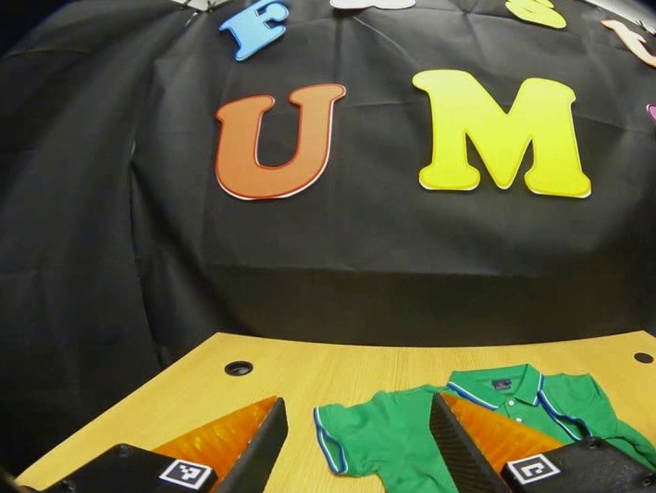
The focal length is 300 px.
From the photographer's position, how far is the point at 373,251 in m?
0.504

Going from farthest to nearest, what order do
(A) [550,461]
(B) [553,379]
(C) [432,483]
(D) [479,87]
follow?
(D) [479,87] → (B) [553,379] → (C) [432,483] → (A) [550,461]

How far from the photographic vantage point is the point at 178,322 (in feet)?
2.092

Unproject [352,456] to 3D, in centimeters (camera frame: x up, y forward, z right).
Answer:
(-25.0, 23.9, 1.9)

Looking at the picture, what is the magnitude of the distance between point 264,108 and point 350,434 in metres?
0.664

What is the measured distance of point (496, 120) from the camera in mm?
431

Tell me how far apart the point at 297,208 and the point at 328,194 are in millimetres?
64

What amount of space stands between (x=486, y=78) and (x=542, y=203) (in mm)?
302

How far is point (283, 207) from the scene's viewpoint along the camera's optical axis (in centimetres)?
54.4

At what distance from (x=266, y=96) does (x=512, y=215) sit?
555mm

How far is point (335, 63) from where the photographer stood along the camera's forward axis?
53.0 centimetres

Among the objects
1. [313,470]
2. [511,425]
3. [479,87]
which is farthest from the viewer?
[479,87]

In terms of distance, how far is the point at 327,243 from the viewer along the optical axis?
52.5 centimetres

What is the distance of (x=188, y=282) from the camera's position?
24.35 inches

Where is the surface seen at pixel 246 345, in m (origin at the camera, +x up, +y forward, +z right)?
(-0.217, 0.544, -0.167)

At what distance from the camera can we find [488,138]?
44.0cm

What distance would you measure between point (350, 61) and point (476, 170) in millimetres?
377

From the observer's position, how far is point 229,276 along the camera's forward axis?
57.3cm

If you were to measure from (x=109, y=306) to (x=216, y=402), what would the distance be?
42.5 cm

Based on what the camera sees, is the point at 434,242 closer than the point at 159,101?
Yes

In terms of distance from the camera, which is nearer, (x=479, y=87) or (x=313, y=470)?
(x=313, y=470)

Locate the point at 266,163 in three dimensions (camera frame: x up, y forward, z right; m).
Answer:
(0.186, 0.556, -0.124)

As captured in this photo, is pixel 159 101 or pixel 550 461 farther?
pixel 159 101
